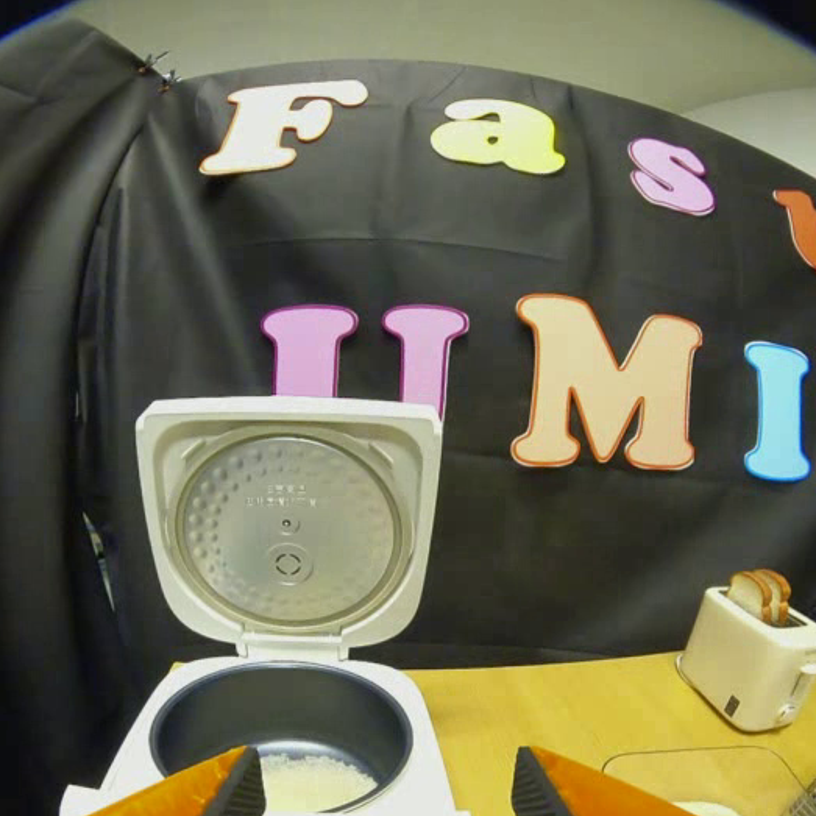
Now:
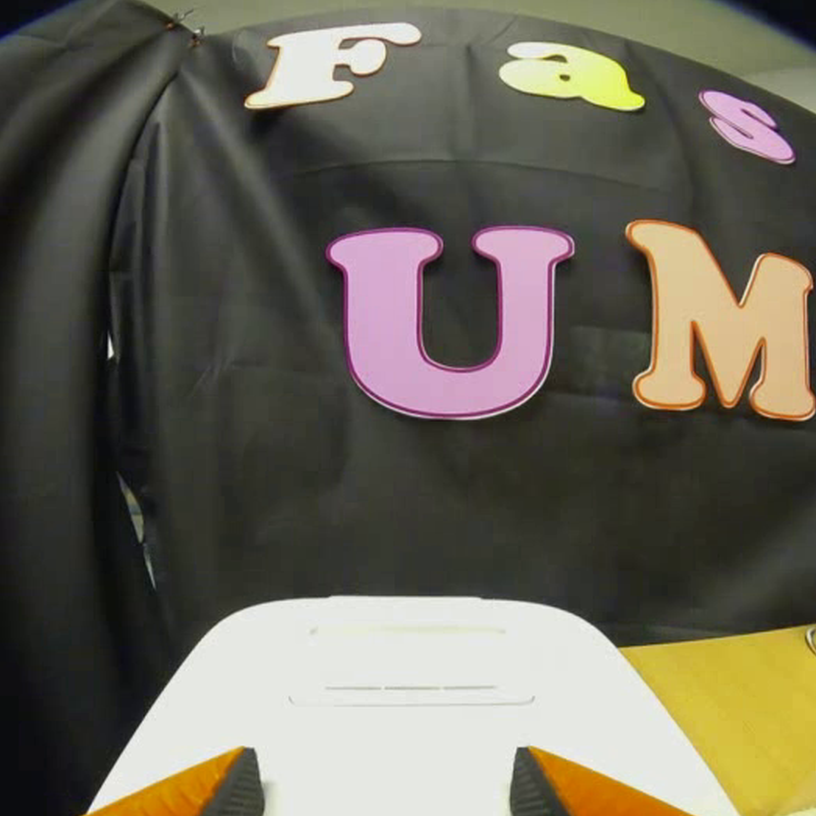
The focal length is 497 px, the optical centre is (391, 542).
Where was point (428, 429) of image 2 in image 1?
hidden
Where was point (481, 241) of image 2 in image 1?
[389, 319]
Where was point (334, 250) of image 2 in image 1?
[267, 323]
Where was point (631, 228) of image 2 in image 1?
[521, 303]
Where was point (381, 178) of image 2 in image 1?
[310, 254]
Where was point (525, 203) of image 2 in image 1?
[432, 279]
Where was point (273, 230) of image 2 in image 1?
[218, 300]
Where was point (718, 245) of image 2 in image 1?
[606, 312]
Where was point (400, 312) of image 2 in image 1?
[319, 384]
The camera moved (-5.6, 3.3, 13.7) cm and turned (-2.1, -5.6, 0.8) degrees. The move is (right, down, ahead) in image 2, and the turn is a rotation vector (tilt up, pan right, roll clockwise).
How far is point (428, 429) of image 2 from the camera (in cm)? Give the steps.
Match in image 1: hidden, so can't triangulate
Depth by eye ≈ 61.0 cm
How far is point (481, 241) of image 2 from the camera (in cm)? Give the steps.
Match in image 1: (389, 319)
Lens distortion: too large to triangulate
Depth by eye ≈ 50.7 cm
